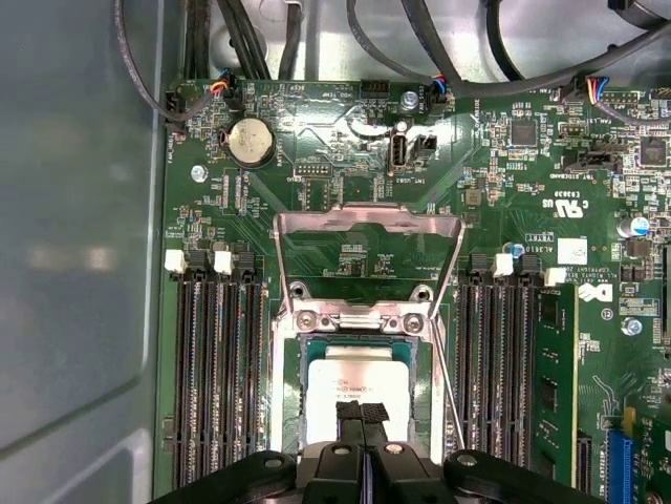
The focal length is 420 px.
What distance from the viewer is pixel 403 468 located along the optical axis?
10.1cm

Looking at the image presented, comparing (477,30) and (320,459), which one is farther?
(477,30)

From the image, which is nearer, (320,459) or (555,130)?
(320,459)

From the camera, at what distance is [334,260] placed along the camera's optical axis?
18.6cm

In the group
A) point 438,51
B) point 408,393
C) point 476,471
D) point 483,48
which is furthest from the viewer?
point 483,48

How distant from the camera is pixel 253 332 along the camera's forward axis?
18.3cm

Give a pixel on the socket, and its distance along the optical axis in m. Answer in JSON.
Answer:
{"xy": [421, 391], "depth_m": 0.181}

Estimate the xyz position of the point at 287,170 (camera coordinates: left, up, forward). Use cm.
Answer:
(2.2, 3.9, 18.7)

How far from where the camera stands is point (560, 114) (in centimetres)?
18.6

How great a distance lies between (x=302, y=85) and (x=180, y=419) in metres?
0.160

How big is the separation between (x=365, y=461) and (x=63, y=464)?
0.310 ft

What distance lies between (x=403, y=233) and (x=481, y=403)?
0.269 feet

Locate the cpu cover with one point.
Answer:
[366, 219]

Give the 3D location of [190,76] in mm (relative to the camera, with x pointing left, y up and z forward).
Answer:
(71, 89, 201)

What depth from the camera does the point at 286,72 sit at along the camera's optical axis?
20.2 cm

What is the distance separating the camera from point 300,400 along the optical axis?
0.182 meters

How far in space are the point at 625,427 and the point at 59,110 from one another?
0.796 ft

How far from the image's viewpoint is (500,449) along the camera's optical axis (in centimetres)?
18.0

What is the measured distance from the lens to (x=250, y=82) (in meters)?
0.189
